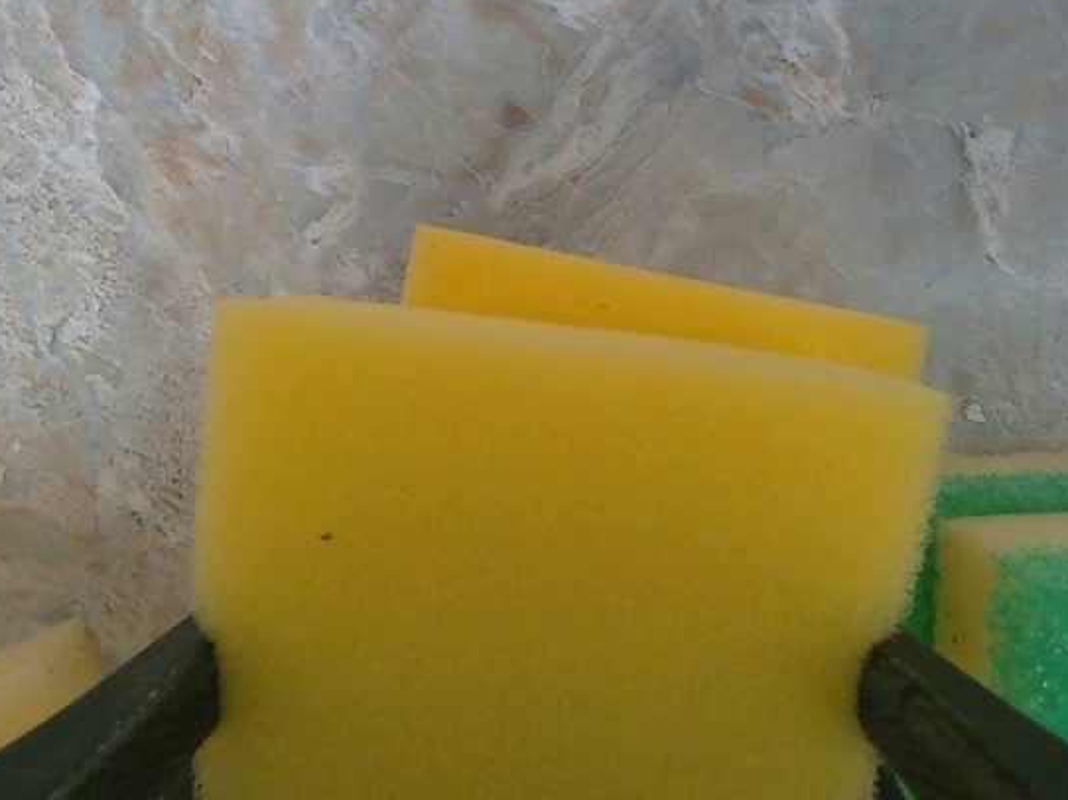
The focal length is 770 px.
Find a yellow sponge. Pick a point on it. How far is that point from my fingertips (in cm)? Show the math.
Where the fingertips would meet: pixel (534, 610), depth ≈ 9.5 cm
Yellow sponge: pixel (550, 544), depth ≈ 7.6 cm
Forward = object depth - fingertip depth = 7.6 - 9.5 = -1.9 cm
Right of the fingertips ≈ 0.1 cm
Down from the fingertips ≈ -1.3 cm
Total distance = √(forward² + right² + down²) = √((-1.9)² + 0.1² + (-1.3)²) = 2.3 cm
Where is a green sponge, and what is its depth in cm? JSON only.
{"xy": [1059, 627], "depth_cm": 9.1}
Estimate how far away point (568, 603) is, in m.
0.08
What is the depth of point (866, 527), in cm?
7.8
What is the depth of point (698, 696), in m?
0.08
